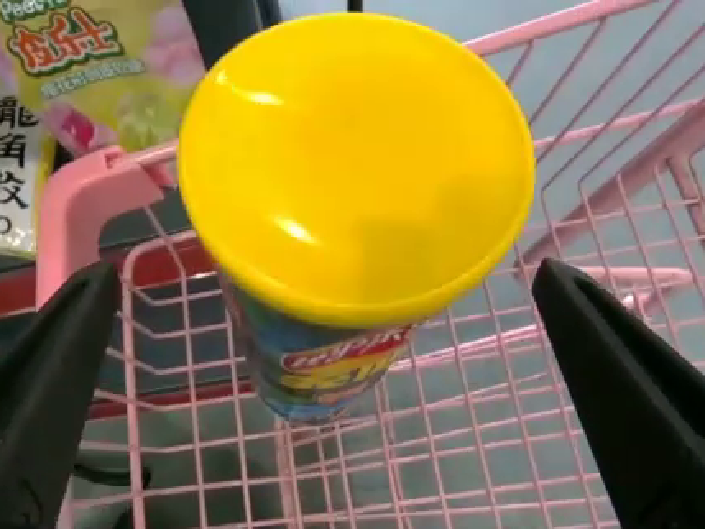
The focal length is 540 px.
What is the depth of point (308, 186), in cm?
10.6
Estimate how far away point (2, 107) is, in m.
0.481
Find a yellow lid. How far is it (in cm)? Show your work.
Location: (355, 142)
Edge pixels: (179, 170), (533, 170)
Span in the image = 533 - 179 = 354 px
Actual span: about 7.0 cm
Depth = focal length * actual span / span in the image = 540 * 7.0 / 354 = 10.7 cm
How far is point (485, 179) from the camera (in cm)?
10.7
